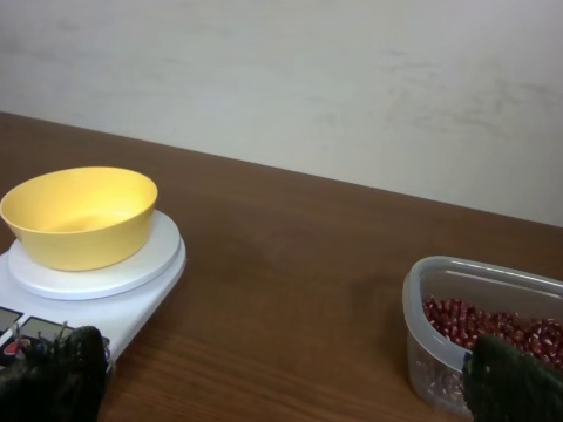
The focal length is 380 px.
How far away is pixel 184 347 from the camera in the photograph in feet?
0.999

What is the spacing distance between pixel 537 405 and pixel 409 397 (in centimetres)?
24.5

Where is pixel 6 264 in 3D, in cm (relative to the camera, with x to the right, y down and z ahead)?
(-23.7, 4.6, 33.2)

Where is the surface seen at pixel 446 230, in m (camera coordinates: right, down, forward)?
(0.228, 0.027, 0.520)

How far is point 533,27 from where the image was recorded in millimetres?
470

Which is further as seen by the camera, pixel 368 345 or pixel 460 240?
pixel 460 240

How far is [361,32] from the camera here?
52.3 cm

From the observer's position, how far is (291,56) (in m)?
0.562

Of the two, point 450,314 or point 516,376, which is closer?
point 516,376

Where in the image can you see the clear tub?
(506, 273)

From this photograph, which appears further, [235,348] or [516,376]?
[235,348]

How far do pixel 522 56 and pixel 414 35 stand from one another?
0.142 meters

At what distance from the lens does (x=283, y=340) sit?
322 millimetres

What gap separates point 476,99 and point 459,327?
1.194 feet

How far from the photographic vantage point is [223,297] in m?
0.361

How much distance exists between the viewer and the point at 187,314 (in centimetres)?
33.7

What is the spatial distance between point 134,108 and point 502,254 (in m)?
0.617

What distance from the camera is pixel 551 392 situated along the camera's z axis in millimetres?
66
